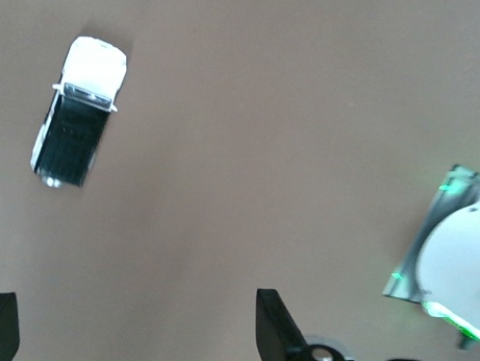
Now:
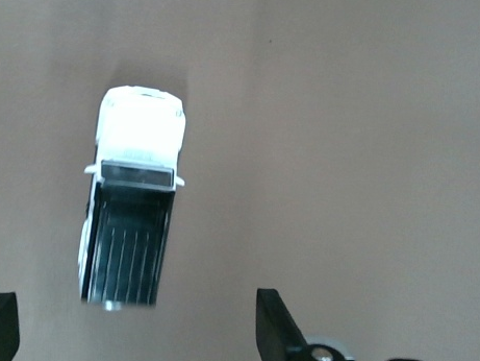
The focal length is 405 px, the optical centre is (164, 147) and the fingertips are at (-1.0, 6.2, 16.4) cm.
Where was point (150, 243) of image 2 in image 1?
[87, 143]
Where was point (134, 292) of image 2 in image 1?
[70, 175]
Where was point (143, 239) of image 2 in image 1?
[82, 139]
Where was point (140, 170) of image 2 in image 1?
[89, 94]
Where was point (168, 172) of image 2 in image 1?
[107, 100]
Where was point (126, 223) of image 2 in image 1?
[73, 126]
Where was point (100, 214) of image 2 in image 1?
[57, 116]
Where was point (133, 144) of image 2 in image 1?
[87, 78]
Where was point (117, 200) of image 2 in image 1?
[70, 109]
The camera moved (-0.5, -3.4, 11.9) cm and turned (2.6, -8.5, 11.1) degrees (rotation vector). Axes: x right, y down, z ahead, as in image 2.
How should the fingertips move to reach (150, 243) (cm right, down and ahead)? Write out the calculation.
In image 1: (87, 143)
Lens distortion: small
With the camera's turn undone = (87, 143) rotated by (-2.6, 8.5, -11.1) degrees = (150, 170)
Parallax in y = 170 - 243 = -73 px
Pixels from centre = 170 - 147 = 23 px
Depth = (focal length · move down - pixels from centre · move ahead) / parallax = (405 · (-3.4) - 23 · 11.9) / (-73) = (-1377 - 273.7) / (-73) = -1650.7 / (-73) = 22.6 cm
Right of the camera = (x - centre x) · depth / focal length = (150 - 164) · 22.6 / 405 = -0.8 cm
Down from the camera = (y - centre y) · depth / focal length = (243 - 147) · 22.6 / 405 = 5.4 cm
From the fingertips = (right, down, depth) - fingertips = (-0.8, 5.4, 22.6) - (-1.0, 6.2, 16.4) = (0.2, -0.8, 6.2) cm
Between the fingers? no
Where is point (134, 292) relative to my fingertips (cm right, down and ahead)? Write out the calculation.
In image 1: (70, 175)
Lens distortion: small
With the camera's turn undone = (70, 175) rotated by (-2.6, 8.5, -11.1) degrees = (140, 204)
Parallax in y = 204 - 292 = -88 px
Pixels from centre = 204 - 147 = 57 px
Depth = (focal length · move down - pixels from centre · move ahead) / parallax = (405 · (-3.4) - 57 · 11.9) / (-88) = (-1377 - 678.3) / (-88) = -2055.3 / (-88) = 23.4 cm
Right of the camera = (x - centre x) · depth / focal length = (134 - 164) · 23.4 / 405 = -1.7 cm
Down from the camera = (y - centre y) · depth / focal length = (292 - 147) · 23.4 / 405 = 8.4 cm
From the fingertips = (right, down, depth) - fingertips = (-1.7, 8.4, 23.4) - (-1.0, 6.2, 16.4) = (-0.7, 2.2, 7.0) cm
Between the fingers? no
